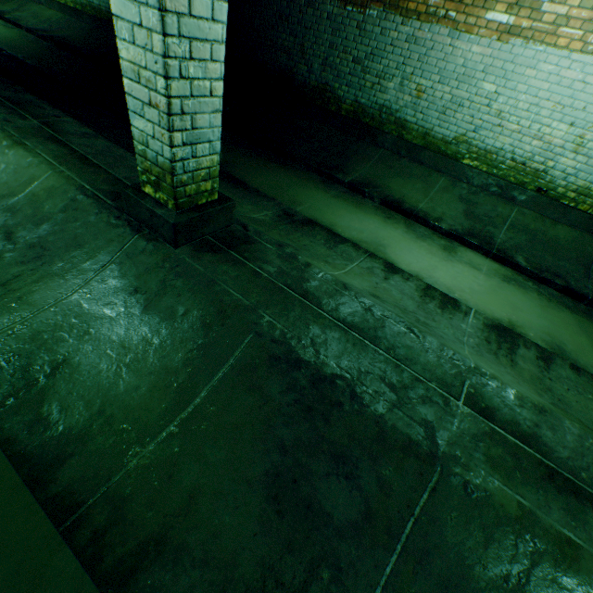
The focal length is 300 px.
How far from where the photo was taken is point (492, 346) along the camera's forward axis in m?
2.69

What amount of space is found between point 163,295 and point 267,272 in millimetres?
757

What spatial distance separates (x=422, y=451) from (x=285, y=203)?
3546 millimetres

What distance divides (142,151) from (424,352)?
7.97ft

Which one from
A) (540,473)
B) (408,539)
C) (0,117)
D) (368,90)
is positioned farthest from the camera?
(368,90)

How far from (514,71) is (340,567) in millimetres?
6155

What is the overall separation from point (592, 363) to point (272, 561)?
3.68 metres

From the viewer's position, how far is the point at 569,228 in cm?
462

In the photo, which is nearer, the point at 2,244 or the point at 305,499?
the point at 305,499

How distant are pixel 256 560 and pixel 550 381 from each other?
2.68 metres

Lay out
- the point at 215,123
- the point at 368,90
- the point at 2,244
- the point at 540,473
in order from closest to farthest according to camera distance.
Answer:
1. the point at 540,473
2. the point at 215,123
3. the point at 2,244
4. the point at 368,90

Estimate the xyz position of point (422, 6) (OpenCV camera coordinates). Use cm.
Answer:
(193, -444, 454)

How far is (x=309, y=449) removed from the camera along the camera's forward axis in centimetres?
159

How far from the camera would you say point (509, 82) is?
173 inches

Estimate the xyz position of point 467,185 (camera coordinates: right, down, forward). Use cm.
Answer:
(295, -191, 512)

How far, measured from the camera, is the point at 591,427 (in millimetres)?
2084

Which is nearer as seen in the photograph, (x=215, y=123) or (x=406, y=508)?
(x=406, y=508)

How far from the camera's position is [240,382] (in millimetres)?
1778

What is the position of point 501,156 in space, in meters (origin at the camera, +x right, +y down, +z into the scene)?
(3.36, -2.30, 4.85)

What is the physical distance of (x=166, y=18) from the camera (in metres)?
1.49

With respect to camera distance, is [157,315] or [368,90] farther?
[368,90]

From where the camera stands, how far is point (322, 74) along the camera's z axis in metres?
5.84

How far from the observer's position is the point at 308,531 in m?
1.42
